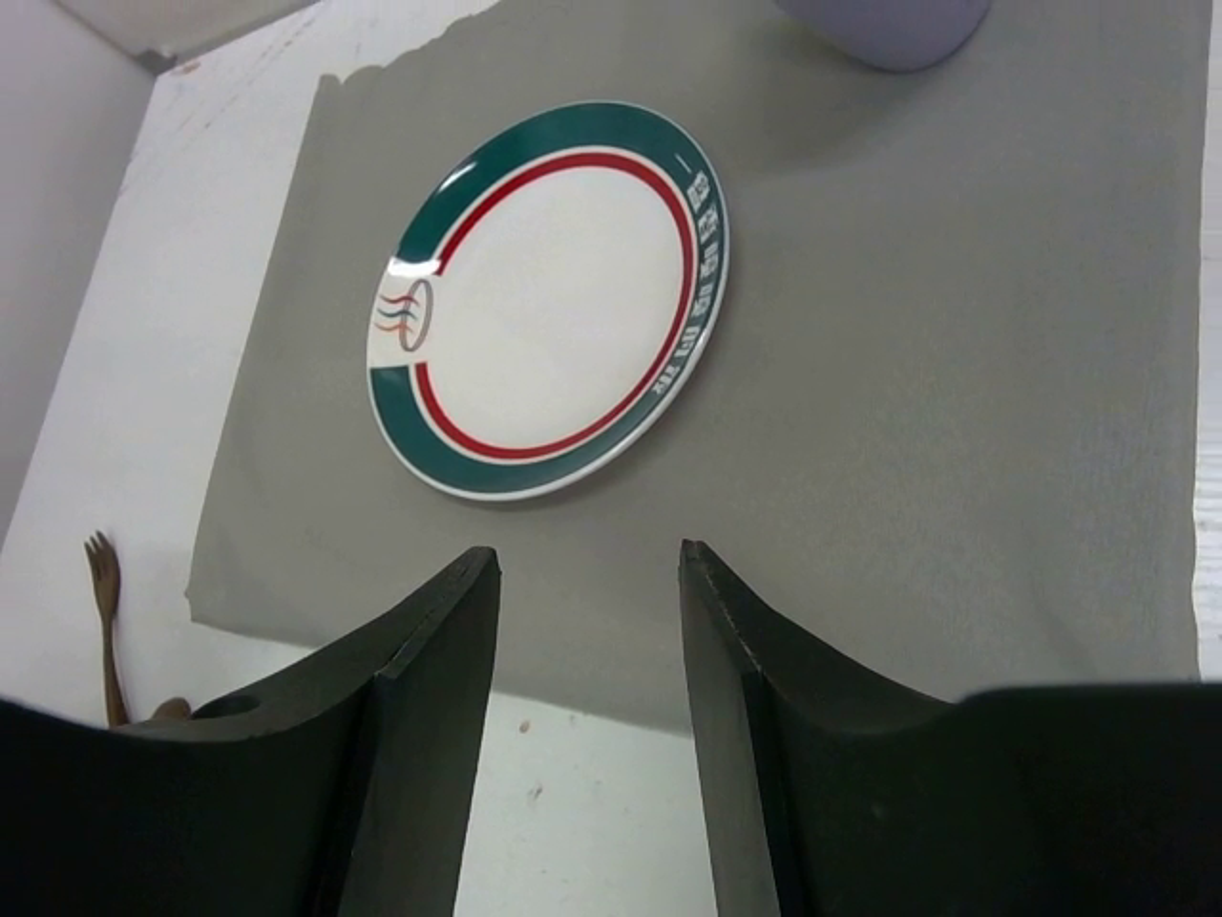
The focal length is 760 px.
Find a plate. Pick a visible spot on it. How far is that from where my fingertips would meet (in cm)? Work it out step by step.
Where the fingertips would meet: at (588, 561), depth ≈ 14.9 cm
Plate: at (554, 285), depth ≈ 36.6 cm
Ahead = object depth - fingertip depth = 36.6 - 14.9 = 21.7 cm
Right of the fingertips ≈ -2.4 cm
Down from the fingertips ≈ -10.6 cm
Total distance = sqrt(ahead^2 + right^2 + down^2) = sqrt(21.7^2 + (-2.4)^2 + (-10.6)^2) = 24.3 cm
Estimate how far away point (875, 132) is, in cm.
30.4
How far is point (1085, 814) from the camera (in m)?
0.030
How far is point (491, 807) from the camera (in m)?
0.319
